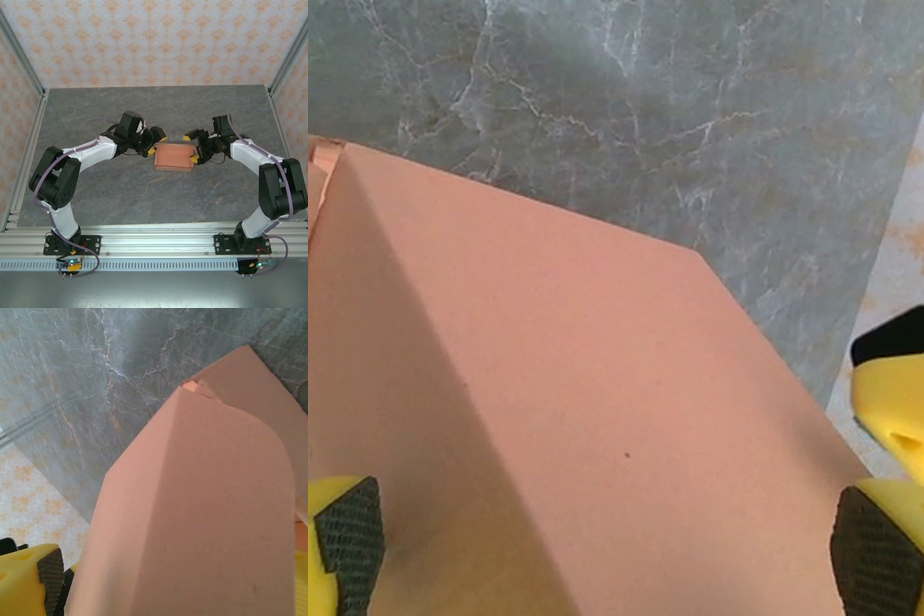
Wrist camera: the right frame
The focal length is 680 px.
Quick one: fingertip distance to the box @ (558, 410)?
It's 1.8 cm.
